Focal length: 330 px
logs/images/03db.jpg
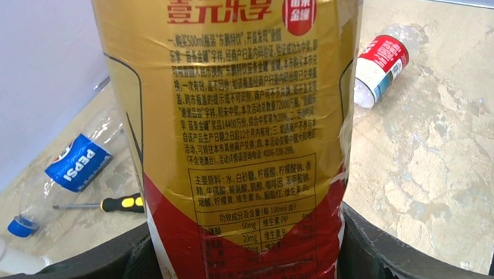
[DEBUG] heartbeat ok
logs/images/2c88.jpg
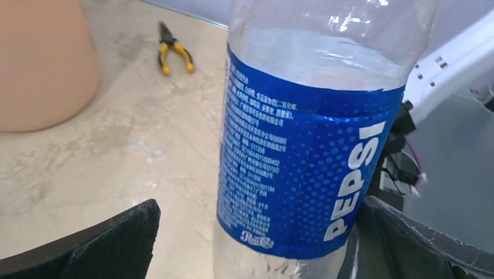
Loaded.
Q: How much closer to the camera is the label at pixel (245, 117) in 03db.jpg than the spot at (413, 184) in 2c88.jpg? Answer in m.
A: 0.438
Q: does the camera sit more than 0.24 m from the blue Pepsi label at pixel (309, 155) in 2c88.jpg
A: no
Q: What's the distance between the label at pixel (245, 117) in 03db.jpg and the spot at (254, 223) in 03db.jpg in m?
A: 0.026
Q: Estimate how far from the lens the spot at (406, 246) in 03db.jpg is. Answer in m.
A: 0.085
